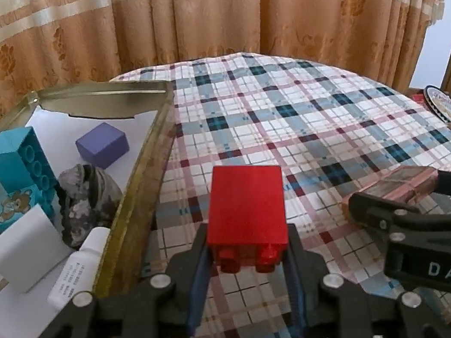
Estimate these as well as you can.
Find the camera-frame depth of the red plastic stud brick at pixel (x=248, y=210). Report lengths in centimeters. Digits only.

10.4

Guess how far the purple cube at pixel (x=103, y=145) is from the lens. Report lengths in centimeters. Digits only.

20.5

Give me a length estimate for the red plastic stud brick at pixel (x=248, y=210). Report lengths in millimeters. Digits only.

44

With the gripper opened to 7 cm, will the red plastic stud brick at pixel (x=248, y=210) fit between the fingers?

yep

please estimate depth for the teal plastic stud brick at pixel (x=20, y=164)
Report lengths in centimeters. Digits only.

13.6

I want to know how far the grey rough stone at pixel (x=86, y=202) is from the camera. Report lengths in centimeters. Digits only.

14.2

